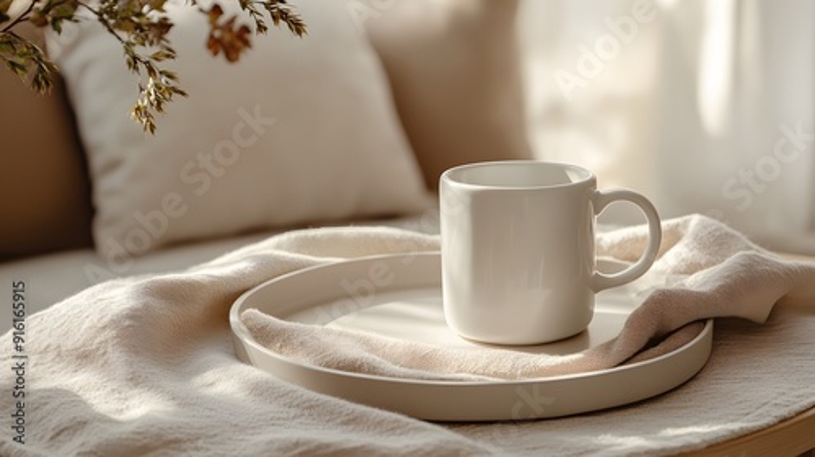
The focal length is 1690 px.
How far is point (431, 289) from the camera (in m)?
1.023
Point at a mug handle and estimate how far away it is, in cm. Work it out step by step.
Position in the image: (652, 237)
Endpoints: (625, 283), (633, 191)
Span in the image = sqrt((633 - 625)^2 + (283 - 191)^2) = 92 px
Physical span: about 5.1 cm
Depth = focal length * physical span / span in the image = 1690 * 5.1 / 92 = 93.7 cm
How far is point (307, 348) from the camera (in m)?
0.863
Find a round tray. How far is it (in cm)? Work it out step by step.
Position in the image: (422, 319)
Endpoints: (230, 312), (690, 377)
Span in the image = sqrt((690 - 230)^2 + (377 - 312)^2) = 465 px
Physical span: about 25.3 cm
Depth = focal length * physical span / span in the image = 1690 * 25.3 / 465 = 92.0 cm
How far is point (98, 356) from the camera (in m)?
0.883
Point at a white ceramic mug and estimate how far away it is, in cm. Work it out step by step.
Position in the image: (527, 250)
Endpoints: (442, 286), (646, 199)
Span in the image = sqrt((646 - 442)^2 + (286 - 199)^2) = 222 px
Physical span: about 11.8 cm
Depth = focal length * physical span / span in the image = 1690 * 11.8 / 222 = 89.8 cm
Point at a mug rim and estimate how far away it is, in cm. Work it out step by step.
Position in the image: (494, 164)
Endpoints: (442, 175), (594, 175)
Span in the image = 594 - 442 = 152 px
Physical span: about 8.3 cm
Depth = focal length * physical span / span in the image = 1690 * 8.3 / 152 = 92.3 cm
